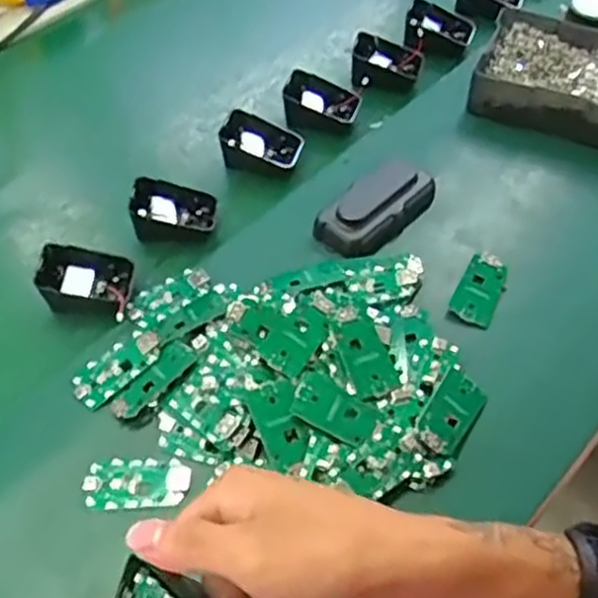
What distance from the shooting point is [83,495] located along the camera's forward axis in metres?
0.464

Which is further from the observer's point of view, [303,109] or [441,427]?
[303,109]

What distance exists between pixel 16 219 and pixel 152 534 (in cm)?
66.6

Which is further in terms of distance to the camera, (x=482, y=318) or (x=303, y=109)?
(x=303, y=109)

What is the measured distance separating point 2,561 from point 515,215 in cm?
46.0

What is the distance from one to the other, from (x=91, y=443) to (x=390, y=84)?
43.2cm

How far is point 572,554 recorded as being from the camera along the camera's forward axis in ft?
1.107

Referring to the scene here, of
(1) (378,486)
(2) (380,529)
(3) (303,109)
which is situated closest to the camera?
(2) (380,529)

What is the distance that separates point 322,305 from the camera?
20.37 inches

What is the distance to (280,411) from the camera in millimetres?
476

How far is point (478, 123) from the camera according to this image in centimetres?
66.7

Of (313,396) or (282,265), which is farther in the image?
(282,265)

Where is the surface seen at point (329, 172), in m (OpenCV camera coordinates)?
(0.027, -0.110, 0.633)

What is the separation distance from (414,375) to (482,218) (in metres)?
0.186

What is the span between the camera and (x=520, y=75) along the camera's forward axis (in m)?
0.680

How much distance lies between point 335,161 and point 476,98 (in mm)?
149

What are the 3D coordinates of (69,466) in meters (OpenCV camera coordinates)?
(-0.148, 0.107, 0.476)

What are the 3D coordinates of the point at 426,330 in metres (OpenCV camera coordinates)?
(0.090, 0.022, 0.523)

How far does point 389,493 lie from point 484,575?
0.134m

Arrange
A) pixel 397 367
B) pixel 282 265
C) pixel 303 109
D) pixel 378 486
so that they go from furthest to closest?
pixel 303 109
pixel 282 265
pixel 397 367
pixel 378 486

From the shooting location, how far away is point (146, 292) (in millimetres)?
556

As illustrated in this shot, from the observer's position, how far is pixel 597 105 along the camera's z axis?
622 mm

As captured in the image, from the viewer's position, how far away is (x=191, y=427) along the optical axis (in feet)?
1.586
